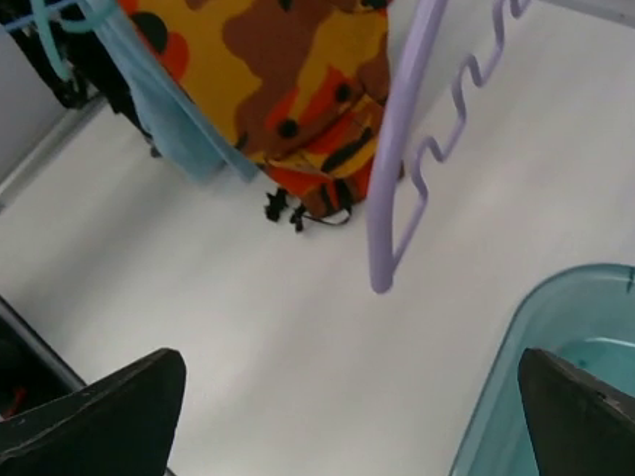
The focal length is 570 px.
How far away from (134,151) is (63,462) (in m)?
0.770

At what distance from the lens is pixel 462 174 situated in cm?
62.6

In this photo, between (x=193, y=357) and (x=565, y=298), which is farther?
(x=193, y=357)

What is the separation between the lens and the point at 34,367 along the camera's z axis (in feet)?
2.199

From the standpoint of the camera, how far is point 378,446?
20.11 inches

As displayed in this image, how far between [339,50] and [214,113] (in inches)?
5.36

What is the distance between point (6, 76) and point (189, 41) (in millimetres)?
519

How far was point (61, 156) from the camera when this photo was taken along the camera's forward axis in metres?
0.859

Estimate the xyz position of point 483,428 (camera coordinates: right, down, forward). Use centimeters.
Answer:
(12.9, 14.8, 42.4)

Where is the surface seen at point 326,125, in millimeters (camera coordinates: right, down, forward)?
(10, -112, 580)

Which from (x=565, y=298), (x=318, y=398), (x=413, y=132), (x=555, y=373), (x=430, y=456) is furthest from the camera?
(x=413, y=132)

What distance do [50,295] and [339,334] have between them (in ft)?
1.276

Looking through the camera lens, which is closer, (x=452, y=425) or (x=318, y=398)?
(x=452, y=425)

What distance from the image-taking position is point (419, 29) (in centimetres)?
22.6

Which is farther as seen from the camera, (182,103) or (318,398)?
(182,103)

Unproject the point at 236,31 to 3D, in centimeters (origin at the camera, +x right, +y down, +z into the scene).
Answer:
(-6.5, -16.7, 48.0)

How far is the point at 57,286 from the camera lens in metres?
0.737

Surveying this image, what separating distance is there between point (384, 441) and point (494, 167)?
0.316 m

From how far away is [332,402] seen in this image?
54.6cm

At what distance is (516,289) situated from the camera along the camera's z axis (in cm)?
54.1

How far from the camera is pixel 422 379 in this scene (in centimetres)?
52.8

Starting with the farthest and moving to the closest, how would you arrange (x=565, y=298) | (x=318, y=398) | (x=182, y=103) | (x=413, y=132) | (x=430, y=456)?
1. (x=413, y=132)
2. (x=182, y=103)
3. (x=318, y=398)
4. (x=430, y=456)
5. (x=565, y=298)

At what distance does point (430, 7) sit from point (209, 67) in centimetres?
29.4
